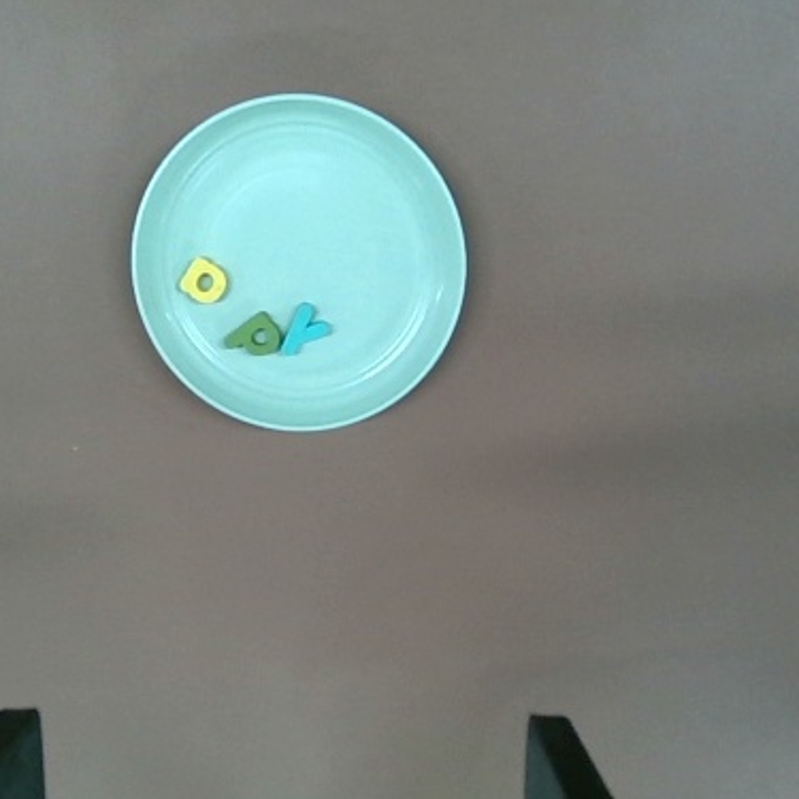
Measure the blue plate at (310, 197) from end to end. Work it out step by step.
Physical size ≈ 19.7 cm
Edges: (299, 94), (299, 429)
Size in pixels = 429 - 94 = 335 px
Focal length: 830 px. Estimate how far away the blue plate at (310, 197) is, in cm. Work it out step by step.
Distance from the camera = focal length · physical size / size in pixels = 830 · 19.7 / 335 = 48.8 cm
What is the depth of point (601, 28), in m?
0.469
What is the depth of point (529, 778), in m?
0.145
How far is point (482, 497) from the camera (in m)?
0.561
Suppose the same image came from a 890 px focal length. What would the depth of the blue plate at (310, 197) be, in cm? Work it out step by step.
Distance from the camera = focal length · physical size / size in pixels = 890 · 19.7 / 335 = 52.3 cm
